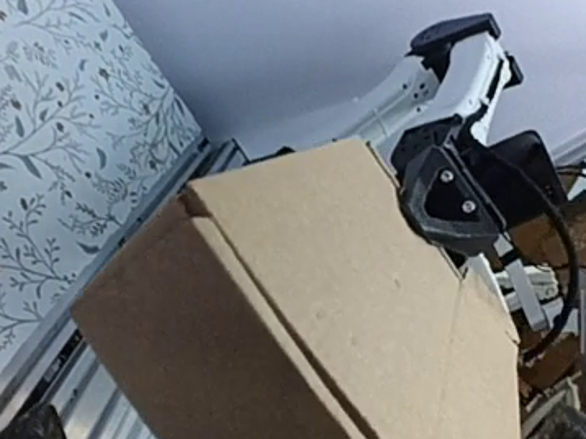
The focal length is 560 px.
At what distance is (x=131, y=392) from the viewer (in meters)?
0.126

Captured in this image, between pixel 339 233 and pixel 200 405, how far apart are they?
0.073 metres

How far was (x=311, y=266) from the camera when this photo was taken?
0.142 metres

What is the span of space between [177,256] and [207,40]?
2.463 feet

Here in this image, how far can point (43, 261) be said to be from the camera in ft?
1.423

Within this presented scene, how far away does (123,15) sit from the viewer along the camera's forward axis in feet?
2.460

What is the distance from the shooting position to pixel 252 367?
0.376ft

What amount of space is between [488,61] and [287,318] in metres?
0.492

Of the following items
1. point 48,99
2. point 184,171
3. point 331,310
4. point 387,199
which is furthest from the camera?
point 184,171

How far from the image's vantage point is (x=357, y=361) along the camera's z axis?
13.0 cm

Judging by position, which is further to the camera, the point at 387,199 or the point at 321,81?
the point at 321,81

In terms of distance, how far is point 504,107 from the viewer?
785mm

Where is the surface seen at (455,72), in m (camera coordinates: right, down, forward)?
(0.162, -0.143, 0.523)

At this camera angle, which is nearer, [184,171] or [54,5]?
[54,5]

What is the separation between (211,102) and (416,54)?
1.138ft

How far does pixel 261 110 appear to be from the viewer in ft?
2.754

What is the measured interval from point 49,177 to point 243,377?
431 mm

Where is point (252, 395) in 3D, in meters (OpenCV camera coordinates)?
(-0.009, 0.038, 0.116)

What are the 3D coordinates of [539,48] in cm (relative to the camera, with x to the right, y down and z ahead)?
(36.5, -24.6, 74.2)

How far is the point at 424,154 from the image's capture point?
0.991 feet

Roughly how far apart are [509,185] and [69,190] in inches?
15.18

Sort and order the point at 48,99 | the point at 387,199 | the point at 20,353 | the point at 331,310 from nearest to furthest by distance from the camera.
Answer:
1. the point at 331,310
2. the point at 387,199
3. the point at 20,353
4. the point at 48,99
